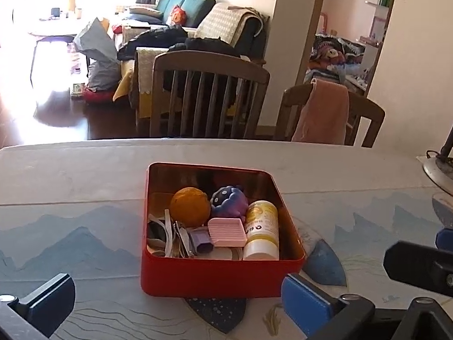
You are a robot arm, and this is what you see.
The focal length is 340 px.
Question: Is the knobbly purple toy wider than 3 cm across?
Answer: yes

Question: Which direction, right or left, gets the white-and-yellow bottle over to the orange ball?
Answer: left

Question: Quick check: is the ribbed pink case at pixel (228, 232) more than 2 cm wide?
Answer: yes

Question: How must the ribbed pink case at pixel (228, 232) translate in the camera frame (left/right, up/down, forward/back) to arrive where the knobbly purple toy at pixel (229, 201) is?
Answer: right: 0.6 cm / up: 3.7 cm / forward: 3.1 cm

